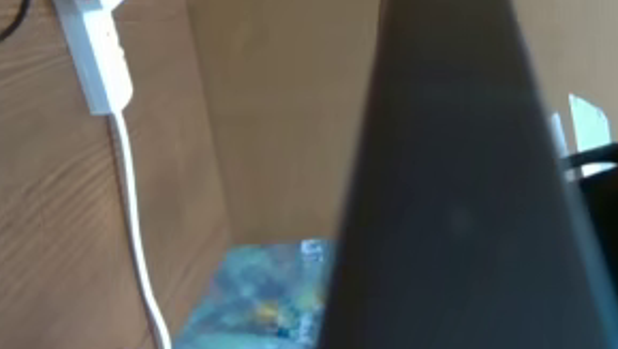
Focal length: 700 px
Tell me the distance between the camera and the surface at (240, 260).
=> 1148 mm
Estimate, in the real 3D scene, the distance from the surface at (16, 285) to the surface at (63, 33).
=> 235 mm
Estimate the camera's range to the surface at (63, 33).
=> 655 mm
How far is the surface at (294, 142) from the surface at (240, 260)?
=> 221 mm
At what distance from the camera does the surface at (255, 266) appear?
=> 1150 mm
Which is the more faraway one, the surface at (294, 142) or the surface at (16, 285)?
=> the surface at (294, 142)
